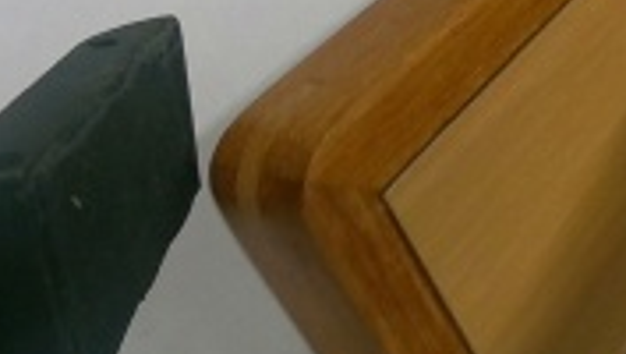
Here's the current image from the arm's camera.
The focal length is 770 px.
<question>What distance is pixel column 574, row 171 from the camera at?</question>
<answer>Approximately 9.6 centimetres</answer>
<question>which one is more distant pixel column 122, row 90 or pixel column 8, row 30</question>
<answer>Pixel column 8, row 30</answer>
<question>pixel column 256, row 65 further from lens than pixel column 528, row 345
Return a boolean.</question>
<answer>True</answer>
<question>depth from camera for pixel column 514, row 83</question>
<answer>Approximately 8.8 centimetres</answer>
